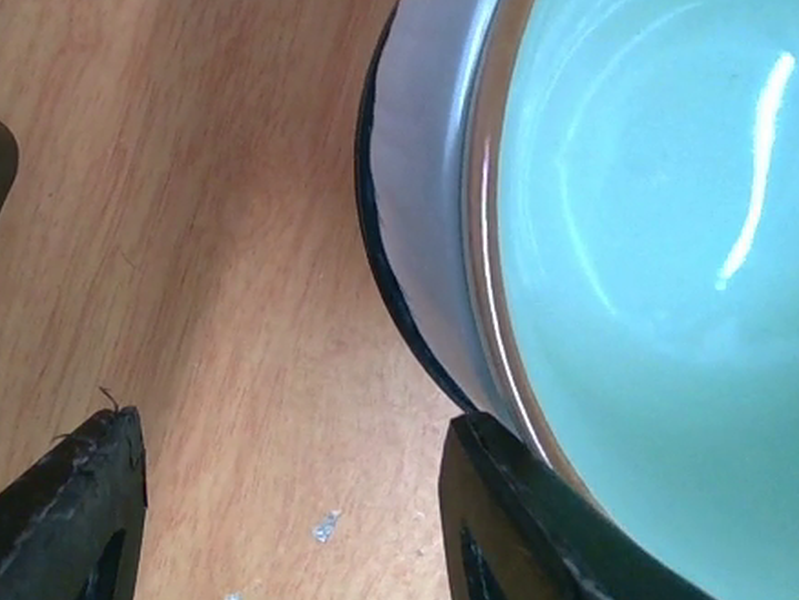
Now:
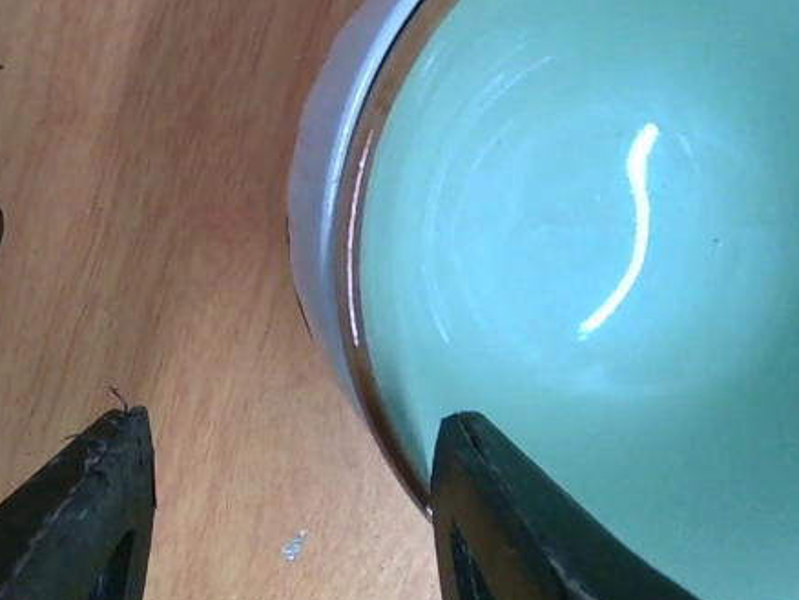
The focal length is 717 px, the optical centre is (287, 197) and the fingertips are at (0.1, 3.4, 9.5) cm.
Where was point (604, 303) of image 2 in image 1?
[728, 257]
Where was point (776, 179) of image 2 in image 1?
out of view
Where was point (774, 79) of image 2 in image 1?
out of view
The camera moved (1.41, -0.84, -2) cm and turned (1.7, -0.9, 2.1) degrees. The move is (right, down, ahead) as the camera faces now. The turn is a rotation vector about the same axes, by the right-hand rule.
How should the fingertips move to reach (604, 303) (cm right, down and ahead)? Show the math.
Match in image 1: (728, 257)
Lens distortion: small
With the camera's turn undone = (728, 257) rotated by (-1.7, 0.9, -2.1) degrees = (747, 263)
Disparity in x = 747 - 604 = 143 px
Pixels from centre = 747 - 287 = 460 px
Depth = (focal length · move right - pixels from centre · move ahead) / disparity = (717 · 1.41 - 460 · (-2)) / 143 = (1010.97 - (-920)) / 143 = 1930.97 / 143 = 13.5 cm
Right of the camera = (x - centre x) · depth / focal length = (604 - 287) · 13.5 / 717 = 6.0 cm
Down from the camera = (y - centre y) · depth / focal length = (303 - 197) · 13.5 / 717 = 2.0 cm
Offset = (right, down, depth) - fingertips = (6.0, 2.0, 13.5) - (0.1, 3.4, 9.5) = (5.9, -1.4, 4.0) cm
Is that point where the fingertips would close? no
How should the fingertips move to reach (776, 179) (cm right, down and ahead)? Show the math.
Match in image 1: out of view, so can't triangulate
Depth by eye ≈ 13.7 cm
Right of the camera ≈ 9.5 cm
Down from the camera ≈ -0.3 cm
Offset = (right, down, depth) - fingertips = (9.5, -0.3, 13.7) - (0.1, 3.4, 9.5) = (9.4, -3.7, 4.2) cm
Is that point where the fingertips would close? no
